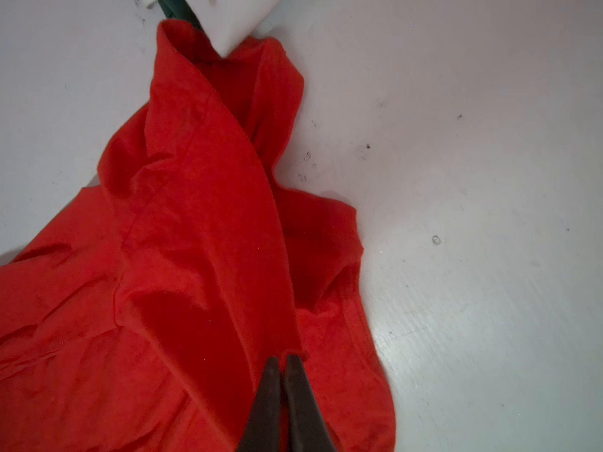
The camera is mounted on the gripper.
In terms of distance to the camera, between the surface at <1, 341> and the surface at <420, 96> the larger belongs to the surface at <1, 341>.
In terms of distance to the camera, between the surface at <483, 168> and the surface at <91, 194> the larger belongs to the surface at <91, 194>.
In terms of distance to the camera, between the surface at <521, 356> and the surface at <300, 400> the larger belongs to the surface at <521, 356>.
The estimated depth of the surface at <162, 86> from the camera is seventeen centimetres.
